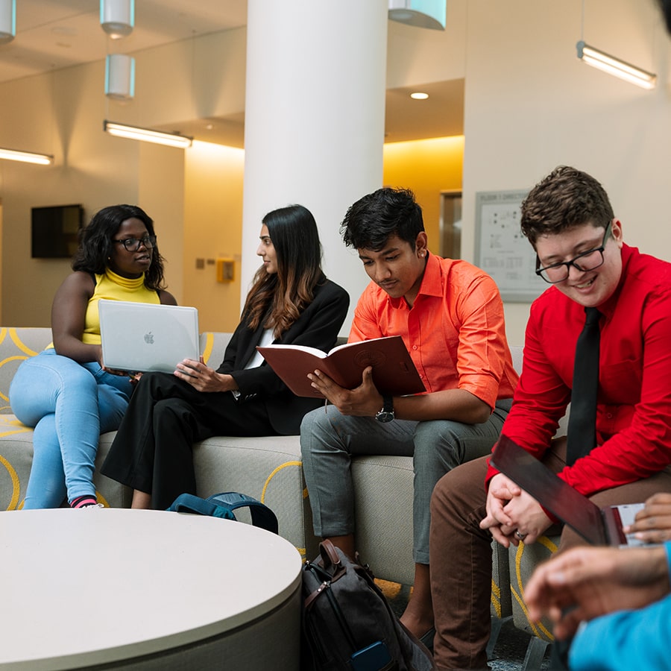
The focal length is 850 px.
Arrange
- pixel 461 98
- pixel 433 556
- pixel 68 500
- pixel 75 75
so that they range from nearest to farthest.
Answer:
pixel 433 556
pixel 68 500
pixel 461 98
pixel 75 75

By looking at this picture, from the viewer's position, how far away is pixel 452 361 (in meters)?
2.64

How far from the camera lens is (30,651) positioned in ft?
4.00

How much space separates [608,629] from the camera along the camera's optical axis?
2.32 ft

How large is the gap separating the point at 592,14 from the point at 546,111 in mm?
806

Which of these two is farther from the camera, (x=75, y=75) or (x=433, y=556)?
(x=75, y=75)

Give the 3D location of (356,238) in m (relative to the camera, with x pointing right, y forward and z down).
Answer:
(0.06, 2.55, -0.29)

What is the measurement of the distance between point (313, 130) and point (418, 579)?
2.78 metres

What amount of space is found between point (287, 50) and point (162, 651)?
3.77 metres

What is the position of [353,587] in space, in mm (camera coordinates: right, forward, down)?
(37, 1794, 530)

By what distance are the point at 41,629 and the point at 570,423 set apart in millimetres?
1265

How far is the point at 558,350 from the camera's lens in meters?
2.11

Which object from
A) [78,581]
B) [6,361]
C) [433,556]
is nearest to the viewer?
[78,581]

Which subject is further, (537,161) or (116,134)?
(116,134)

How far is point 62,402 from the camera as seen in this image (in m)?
3.17

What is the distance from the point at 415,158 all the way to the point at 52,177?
15.4 ft

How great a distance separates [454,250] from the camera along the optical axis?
10.1m

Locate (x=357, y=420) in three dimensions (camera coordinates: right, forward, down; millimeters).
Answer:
(68, 2648, 263)

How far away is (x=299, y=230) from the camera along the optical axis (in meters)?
3.25

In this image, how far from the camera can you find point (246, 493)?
2936 mm

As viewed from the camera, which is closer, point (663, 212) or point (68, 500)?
point (68, 500)

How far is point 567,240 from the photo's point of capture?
73.6 inches

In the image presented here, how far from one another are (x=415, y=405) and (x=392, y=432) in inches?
10.7
